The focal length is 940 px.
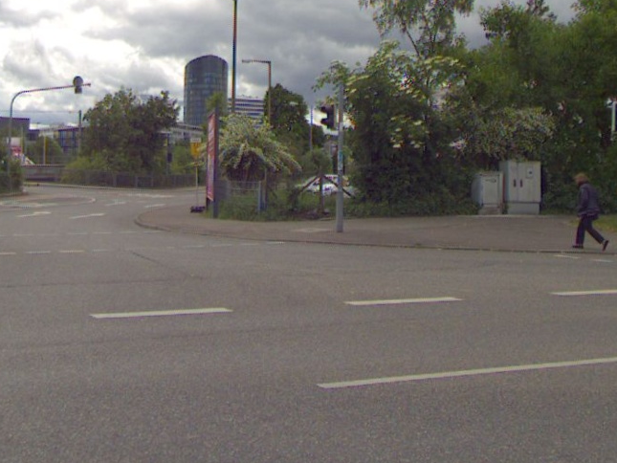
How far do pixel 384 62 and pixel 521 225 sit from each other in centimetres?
571

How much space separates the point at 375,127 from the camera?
25.4 m

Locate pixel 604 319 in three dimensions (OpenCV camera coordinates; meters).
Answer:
(2.80, 0.79, 9.86)

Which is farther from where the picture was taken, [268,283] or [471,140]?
[471,140]

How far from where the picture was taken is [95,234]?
64.1ft

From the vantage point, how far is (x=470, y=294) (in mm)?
11519

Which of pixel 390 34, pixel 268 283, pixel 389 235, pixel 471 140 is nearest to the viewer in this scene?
pixel 268 283

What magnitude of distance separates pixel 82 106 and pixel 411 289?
2615 inches

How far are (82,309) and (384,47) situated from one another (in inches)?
683

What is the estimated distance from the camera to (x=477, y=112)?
2770 centimetres

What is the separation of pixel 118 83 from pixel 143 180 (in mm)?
8546

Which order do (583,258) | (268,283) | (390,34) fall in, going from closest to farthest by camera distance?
1. (268,283)
2. (583,258)
3. (390,34)

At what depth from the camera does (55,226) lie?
22.2 meters

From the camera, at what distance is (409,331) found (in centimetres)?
870

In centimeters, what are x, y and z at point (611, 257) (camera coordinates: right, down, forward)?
(498, 38, 1698)

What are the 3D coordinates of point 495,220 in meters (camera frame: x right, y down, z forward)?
(4.23, -0.29, 23.10)

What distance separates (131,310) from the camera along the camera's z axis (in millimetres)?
9138

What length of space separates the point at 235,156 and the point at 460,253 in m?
17.1

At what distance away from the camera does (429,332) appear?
8603 millimetres

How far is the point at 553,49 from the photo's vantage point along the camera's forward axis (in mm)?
28569

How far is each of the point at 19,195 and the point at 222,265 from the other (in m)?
30.9

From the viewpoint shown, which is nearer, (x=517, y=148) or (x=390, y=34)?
(x=390, y=34)

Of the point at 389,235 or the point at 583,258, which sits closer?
the point at 583,258
